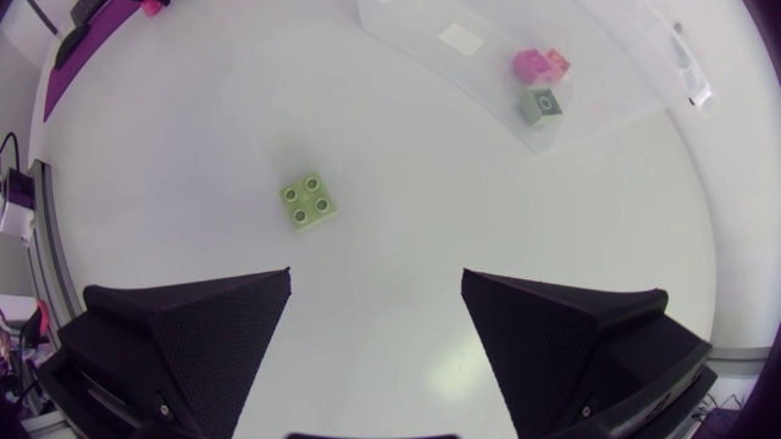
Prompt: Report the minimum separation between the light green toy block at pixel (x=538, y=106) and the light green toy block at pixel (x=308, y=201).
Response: 0.186 m

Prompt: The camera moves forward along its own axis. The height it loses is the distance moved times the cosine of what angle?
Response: 11°

